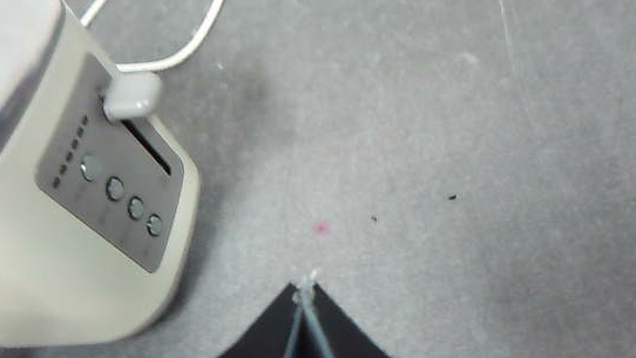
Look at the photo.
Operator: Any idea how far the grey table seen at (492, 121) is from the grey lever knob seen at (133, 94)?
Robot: 23.4 centimetres
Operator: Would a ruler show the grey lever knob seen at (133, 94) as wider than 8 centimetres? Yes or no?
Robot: no
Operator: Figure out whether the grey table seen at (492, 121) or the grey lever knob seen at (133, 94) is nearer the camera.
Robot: the grey lever knob
